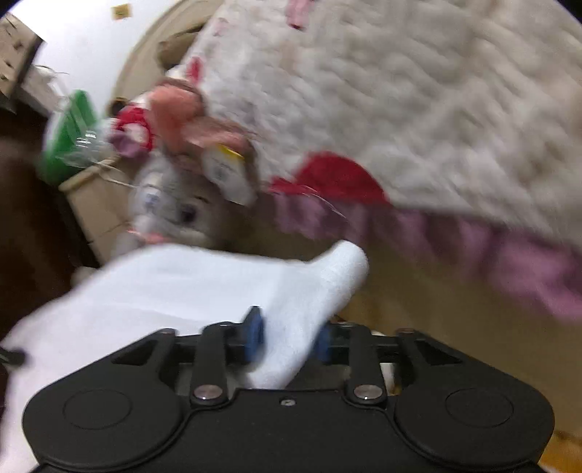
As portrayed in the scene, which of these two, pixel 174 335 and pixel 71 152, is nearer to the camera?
pixel 174 335

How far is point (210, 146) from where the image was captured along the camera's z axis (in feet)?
1.074

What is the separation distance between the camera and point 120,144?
50.2 cm

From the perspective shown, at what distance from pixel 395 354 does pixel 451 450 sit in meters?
0.045

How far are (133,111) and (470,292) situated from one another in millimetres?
747

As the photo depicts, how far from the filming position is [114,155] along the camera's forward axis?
20.08 inches

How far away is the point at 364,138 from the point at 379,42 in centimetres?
8.4

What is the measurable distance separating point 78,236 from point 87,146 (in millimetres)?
225

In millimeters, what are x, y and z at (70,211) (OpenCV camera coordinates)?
(-544, -101, 509)

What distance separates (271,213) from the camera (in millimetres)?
376

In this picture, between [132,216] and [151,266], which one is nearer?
[151,266]

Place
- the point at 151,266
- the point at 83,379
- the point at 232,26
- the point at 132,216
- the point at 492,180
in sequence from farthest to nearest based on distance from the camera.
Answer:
1. the point at 132,216
2. the point at 232,26
3. the point at 151,266
4. the point at 492,180
5. the point at 83,379

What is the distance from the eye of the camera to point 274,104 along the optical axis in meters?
0.276

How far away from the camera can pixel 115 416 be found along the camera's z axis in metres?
0.042

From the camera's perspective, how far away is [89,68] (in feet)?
1.975

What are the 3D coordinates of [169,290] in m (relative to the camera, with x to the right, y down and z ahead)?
(-0.085, 0.028, 0.180)

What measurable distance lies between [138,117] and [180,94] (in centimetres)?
34.0

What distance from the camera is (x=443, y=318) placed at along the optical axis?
239mm

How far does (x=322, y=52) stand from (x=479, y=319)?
283 millimetres

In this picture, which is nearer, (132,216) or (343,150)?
(343,150)

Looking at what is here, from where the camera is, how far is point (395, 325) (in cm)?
30.1

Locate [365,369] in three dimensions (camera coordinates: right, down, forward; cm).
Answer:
(2.0, 3.1, 6.5)

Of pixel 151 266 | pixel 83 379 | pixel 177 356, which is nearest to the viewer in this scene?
pixel 83 379
